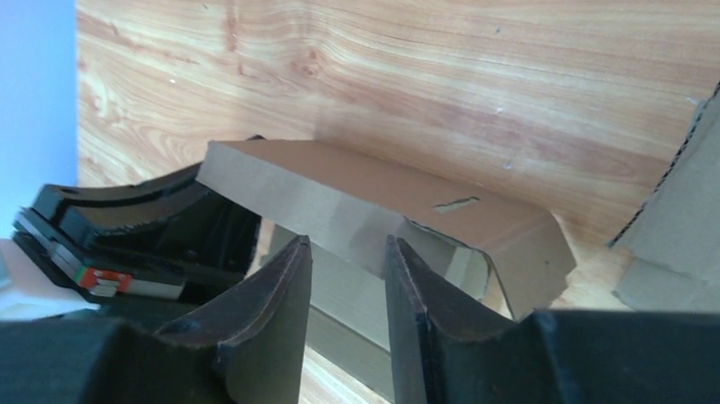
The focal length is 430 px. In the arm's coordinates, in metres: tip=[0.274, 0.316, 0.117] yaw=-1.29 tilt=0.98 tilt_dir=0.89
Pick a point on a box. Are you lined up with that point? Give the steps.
Box: pixel (335, 195)
Spot straight below the gripper: (356, 241)
Gap right in the picture ≈ -0.014 m
Gap up in the picture ≈ 0.016 m
Picture right, in the arm's axes = (cos(yaw), sin(yaw)) = (cos(-1.29), sin(-1.29)) = (0.277, -0.961)
Picture up, in the arm's axes = (-sin(yaw), cos(yaw)) = (0.961, 0.277)
Move = gap right · picture right + gap up · picture up = -0.014 · (0.277, -0.961) + 0.016 · (0.961, 0.277) = (0.011, 0.018) m
Target = tip + move = (0.274, 0.316) + (0.011, 0.018) = (0.285, 0.334) m
Length of the move = √(0.011² + 0.018²) = 0.021 m
Lined up (within 0.02 m)? 0.021 ≥ 0.02, so no
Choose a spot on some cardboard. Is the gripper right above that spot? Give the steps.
Cardboard: pixel (696, 236)
Spot straight below the gripper: (356, 241)
Gap right in the picture ≈ 0.097 m
Gap up in the picture ≈ -0.001 m
Picture right, in the arm's axes = (cos(yaw), sin(yaw)) = (cos(-1.29), sin(-1.29)) = (0.277, -0.961)
Picture up, in the arm's axes = (-sin(yaw), cos(yaw)) = (0.961, 0.277)
Move = gap right · picture right + gap up · picture up = 0.097 · (0.277, -0.961) + (-0.001) · (0.961, 0.277) = (0.026, -0.093) m
Target = tip + move = (0.274, 0.316) + (0.026, -0.093) = (0.300, 0.223) m
Length of the move = √(0.026² + (-0.093)²) = 0.097 m
Lined up (within 0.02 m)? 0.097 ≥ 0.02, so no
